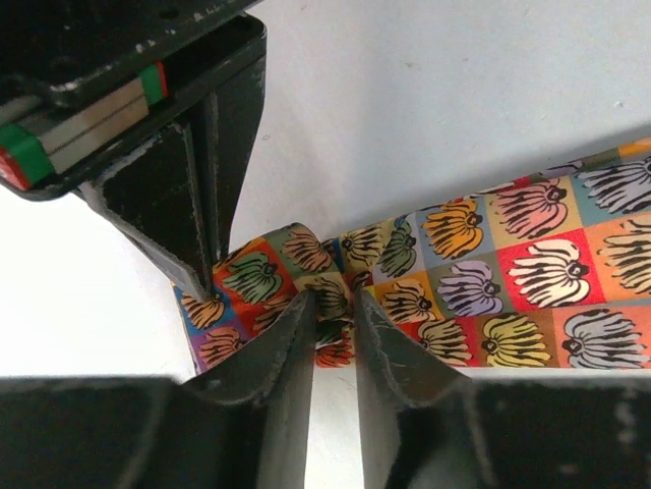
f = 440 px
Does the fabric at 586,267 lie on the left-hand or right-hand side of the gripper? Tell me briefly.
Measured against the claw, the fabric at 586,267 lies right.
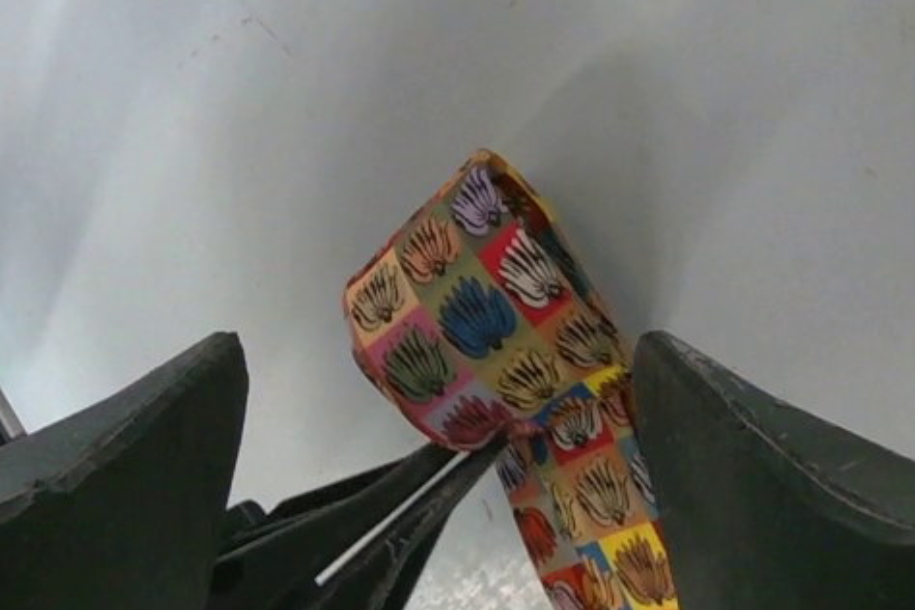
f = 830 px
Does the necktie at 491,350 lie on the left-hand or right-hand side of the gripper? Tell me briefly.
Measured against the claw, the necktie at 491,350 lies right.
